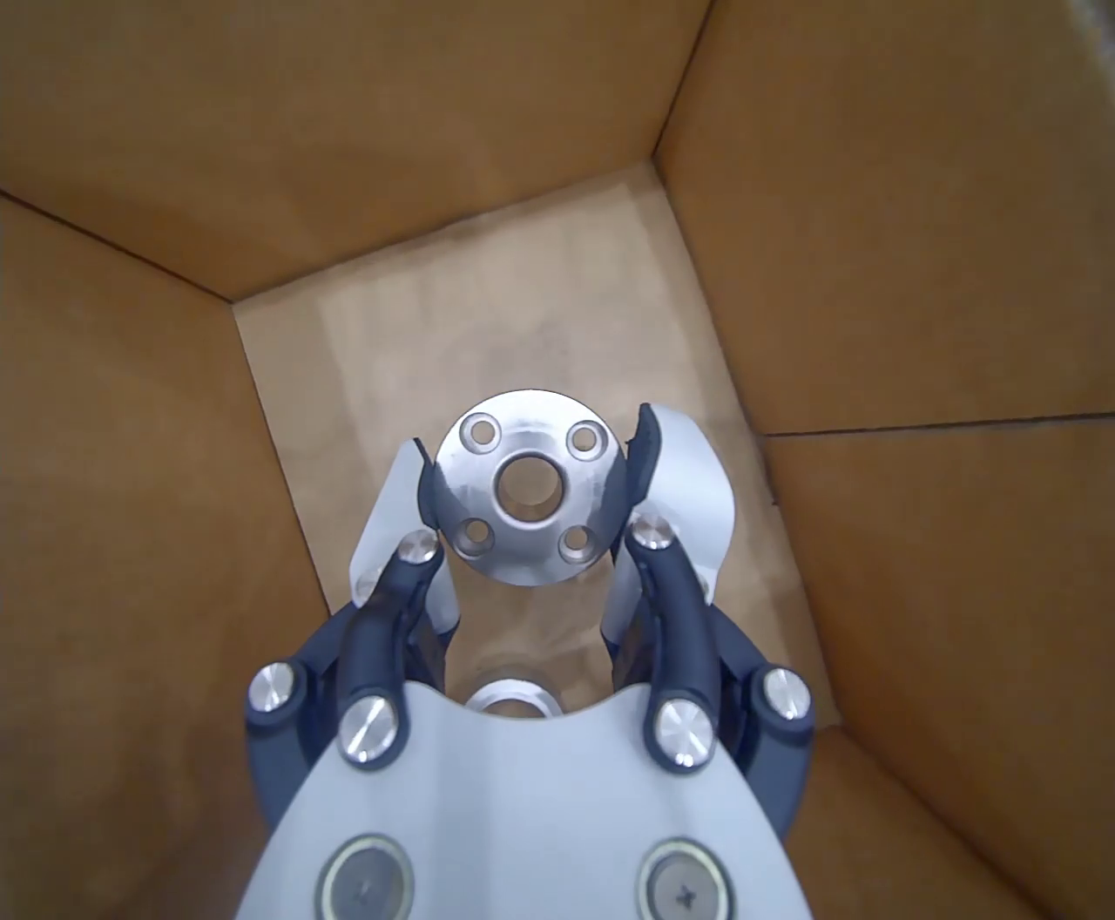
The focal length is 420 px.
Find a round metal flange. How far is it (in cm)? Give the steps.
Position in the image: (543, 541)
Edges: (526, 391), (534, 586)
Span in pixels = sqrt((534 - 526)^2 + (586 - 391)^2) = 195 px
Real span: about 5.4 cm
Distance from the camera = focal length * real span / span in pixels = 420 * 5.4 / 195 = 11.6 cm
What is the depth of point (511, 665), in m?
0.19
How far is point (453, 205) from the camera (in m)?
0.18
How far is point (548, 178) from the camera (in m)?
0.18
